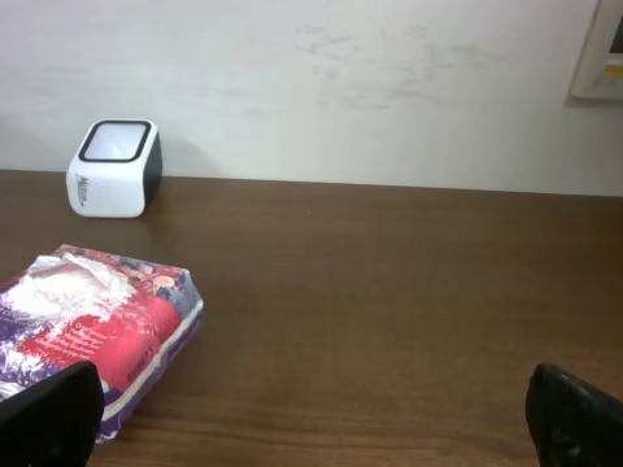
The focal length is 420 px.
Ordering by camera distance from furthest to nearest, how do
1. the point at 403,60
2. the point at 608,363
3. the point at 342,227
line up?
the point at 403,60, the point at 342,227, the point at 608,363

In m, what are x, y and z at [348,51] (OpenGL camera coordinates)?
(0.048, 0.236, -0.543)

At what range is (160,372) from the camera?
0.884ft

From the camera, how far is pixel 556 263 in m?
0.46

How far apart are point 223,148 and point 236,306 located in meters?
0.31

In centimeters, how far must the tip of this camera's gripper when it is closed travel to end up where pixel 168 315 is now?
20.9

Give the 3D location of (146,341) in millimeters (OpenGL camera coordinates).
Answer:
(-101, -66, -255)

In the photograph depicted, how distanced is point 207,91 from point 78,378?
54.2 cm

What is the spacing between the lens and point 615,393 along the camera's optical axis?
0.31m

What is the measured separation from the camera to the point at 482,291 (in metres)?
0.41

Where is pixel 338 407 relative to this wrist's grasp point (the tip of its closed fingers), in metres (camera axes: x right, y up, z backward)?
(0.019, -0.085, -0.194)

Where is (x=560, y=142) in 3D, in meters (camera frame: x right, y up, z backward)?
(0.354, 0.130, -0.597)

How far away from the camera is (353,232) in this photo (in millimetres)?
504

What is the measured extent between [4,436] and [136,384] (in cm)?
19.7

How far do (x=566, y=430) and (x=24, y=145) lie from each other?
73.4 centimetres

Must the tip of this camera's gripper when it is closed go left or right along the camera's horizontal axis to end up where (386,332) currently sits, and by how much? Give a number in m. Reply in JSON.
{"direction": "right", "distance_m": 0.064}

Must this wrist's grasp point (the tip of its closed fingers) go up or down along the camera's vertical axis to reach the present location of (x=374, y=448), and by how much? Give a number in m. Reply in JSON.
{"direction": "down", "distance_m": 0.100}

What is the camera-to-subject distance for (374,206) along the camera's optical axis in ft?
1.86

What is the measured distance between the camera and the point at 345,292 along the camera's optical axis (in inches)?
15.81

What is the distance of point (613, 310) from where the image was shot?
39.7cm

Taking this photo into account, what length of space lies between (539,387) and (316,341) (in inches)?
10.35

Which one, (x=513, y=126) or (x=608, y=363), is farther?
(x=513, y=126)

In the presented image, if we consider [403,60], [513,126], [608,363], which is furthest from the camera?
[513,126]

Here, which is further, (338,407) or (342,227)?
(342,227)

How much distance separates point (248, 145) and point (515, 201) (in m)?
0.39

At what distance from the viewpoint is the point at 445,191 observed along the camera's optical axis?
24.68 inches

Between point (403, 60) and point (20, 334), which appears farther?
point (403, 60)
